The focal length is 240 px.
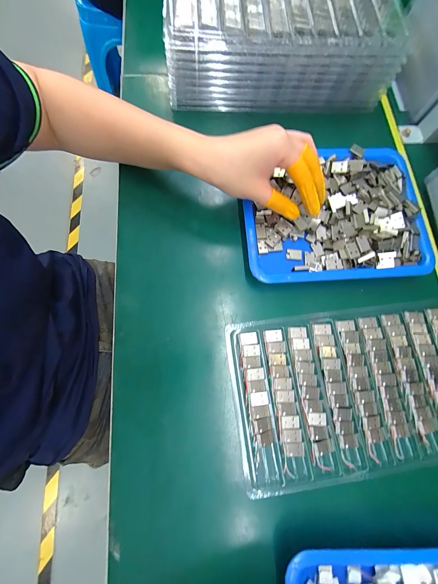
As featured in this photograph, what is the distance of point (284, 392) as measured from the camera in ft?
0.807

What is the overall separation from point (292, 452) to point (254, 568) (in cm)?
11.2

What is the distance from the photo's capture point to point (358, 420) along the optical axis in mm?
244

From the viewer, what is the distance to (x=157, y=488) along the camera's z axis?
22.9cm

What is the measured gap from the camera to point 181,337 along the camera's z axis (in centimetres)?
26.6

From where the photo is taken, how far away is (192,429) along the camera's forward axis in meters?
0.242

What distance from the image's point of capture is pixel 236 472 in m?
0.233

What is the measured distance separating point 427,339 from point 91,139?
43.6 cm

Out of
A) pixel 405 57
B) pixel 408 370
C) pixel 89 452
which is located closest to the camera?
pixel 408 370

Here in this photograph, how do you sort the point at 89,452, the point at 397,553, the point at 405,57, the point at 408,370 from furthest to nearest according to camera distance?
1. the point at 89,452
2. the point at 405,57
3. the point at 408,370
4. the point at 397,553

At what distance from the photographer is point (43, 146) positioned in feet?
0.946

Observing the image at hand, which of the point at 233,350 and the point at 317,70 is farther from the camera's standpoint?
the point at 317,70

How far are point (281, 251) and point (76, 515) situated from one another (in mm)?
1106

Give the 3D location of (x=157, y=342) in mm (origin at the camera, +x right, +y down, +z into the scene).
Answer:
(-67, 56, 262)

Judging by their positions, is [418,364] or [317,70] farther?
[317,70]

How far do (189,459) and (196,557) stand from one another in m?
0.083

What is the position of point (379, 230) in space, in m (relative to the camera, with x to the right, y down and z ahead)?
(0.186, -0.071, 0.281)

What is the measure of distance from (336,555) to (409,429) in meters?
0.134

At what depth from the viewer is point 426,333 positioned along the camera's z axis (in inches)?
10.71

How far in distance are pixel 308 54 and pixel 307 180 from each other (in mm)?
194

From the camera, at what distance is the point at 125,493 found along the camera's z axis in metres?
0.225

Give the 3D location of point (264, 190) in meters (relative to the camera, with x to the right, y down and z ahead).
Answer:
(0.046, -0.102, 0.244)

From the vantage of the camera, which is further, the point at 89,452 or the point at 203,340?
the point at 89,452
